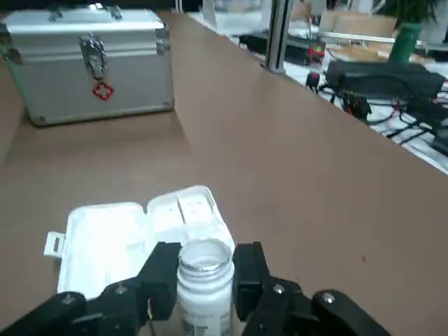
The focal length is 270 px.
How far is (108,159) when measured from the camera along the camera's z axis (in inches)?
15.91

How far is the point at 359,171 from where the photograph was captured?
0.403 meters

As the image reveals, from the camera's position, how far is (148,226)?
28.6cm

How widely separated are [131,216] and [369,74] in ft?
1.942

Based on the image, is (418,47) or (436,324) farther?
(418,47)

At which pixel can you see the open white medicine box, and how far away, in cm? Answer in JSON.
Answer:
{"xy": [136, 228], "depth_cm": 28.4}

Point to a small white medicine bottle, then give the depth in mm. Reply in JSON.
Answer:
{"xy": [204, 283], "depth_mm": 117}

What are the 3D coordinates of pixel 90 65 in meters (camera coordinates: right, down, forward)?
(-0.217, -0.169, 0.430)

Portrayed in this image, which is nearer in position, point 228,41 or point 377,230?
point 377,230

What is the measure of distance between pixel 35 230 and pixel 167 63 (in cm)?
33.0

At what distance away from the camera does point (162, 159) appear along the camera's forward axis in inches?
16.07

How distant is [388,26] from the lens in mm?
1134

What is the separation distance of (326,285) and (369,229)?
0.100m

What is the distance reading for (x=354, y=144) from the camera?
0.466 meters

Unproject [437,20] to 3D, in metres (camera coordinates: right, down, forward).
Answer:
(2.266, -1.615, 2.896)

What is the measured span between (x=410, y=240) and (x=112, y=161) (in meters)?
0.396

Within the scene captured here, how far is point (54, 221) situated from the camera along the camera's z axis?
12.00 inches

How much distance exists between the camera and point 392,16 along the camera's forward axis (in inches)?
110.85

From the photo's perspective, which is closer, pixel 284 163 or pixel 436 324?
pixel 436 324
